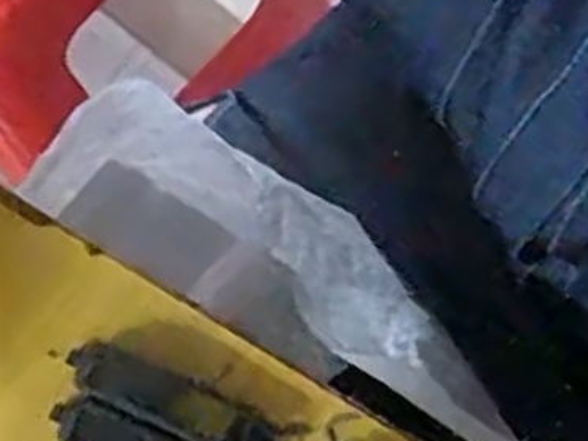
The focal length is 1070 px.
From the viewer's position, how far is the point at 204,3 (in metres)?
1.238

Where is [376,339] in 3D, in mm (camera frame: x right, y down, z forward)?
(38, 55, 491)

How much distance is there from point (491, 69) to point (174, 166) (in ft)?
0.877

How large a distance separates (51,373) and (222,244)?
0.249m

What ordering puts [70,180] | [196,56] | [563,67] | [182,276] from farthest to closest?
1. [196,56]
2. [182,276]
3. [70,180]
4. [563,67]

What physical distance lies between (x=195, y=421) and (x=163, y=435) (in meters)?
0.011

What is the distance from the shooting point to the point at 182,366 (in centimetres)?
37.1

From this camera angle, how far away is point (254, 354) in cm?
37.1

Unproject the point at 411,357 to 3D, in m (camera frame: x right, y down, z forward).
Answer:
(0.054, 0.063, 0.494)

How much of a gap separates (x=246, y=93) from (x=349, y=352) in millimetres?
234

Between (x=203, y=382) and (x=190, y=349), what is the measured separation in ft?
0.041

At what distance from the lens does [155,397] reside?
369mm

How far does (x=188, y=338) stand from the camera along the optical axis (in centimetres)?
37.3

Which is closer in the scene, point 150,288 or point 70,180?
point 150,288

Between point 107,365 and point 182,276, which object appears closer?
point 107,365

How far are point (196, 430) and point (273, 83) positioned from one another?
1.023 feet

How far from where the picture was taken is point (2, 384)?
0.372 metres

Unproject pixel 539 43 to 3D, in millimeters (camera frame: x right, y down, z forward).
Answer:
(66, -48, 283)

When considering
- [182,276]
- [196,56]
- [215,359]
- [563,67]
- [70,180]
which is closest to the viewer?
[563,67]

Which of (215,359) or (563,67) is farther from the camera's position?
(215,359)

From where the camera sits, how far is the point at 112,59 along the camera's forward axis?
1.212 metres

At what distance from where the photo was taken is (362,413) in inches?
14.26

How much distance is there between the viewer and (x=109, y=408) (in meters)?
0.368
